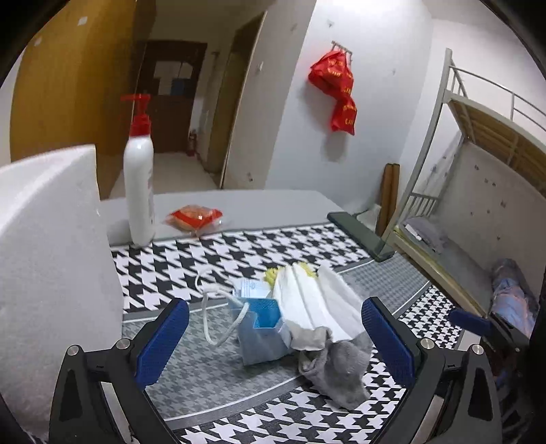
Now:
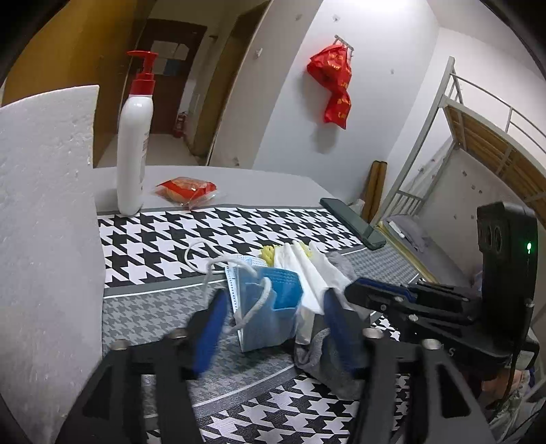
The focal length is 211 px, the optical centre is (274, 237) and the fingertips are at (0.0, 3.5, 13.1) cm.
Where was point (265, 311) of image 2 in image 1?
[249, 330]
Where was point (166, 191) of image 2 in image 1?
[175, 221]
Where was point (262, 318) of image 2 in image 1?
[251, 336]
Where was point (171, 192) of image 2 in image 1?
[180, 221]
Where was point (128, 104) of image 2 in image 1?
[129, 147]
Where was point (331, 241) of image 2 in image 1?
[336, 257]
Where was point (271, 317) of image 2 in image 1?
[258, 335]
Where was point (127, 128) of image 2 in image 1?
[131, 169]
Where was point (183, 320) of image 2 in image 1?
[192, 341]
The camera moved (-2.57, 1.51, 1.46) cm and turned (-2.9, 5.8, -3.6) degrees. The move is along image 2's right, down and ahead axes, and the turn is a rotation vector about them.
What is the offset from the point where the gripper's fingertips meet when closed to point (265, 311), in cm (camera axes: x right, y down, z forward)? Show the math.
Match in image 1: (249, 330)
Lens distortion: small
Without the rotation = (249, 330) rotated by (2.9, -5.8, 3.6) degrees = (222, 317)
Disparity in x = 222 - 265 = -43 px
Pixels from centre = 222 - 274 = -52 px
Depth = (focal length * move right - pixels from centre * move ahead) / disparity = (211 * (-2.57) - (-52) * 1.46) / (-43) = (-542.27 - (-75.92)) / (-43) = -466.35 / (-43) = 10.8 cm
Right of the camera = (x - centre x) * depth / focal length = (265 - 274) * 10.8 / 211 = -0.5 cm
Down from the camera = (y - centre y) * depth / focal length = (311 - 237) * 10.8 / 211 = 3.8 cm
Offset = (right, down, depth) - fingertips = (-0.5, 3.8, 10.8) - (0.0, 3.5, 13.1) = (-0.5, 0.3, -2.3) cm
Between the fingers? yes
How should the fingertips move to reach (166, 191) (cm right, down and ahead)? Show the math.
Match in image 1: (175, 221)
Lens distortion: too large to triangulate
Estimated depth ≈ 27.4 cm
Right of the camera ≈ -15.9 cm
Down from the camera ≈ -6.7 cm
Offset = (right, down, depth) - fingertips = (-15.9, -6.7, 27.4) - (0.0, 3.5, 13.1) = (-15.9, -10.2, 14.3) cm
Between the fingers? no
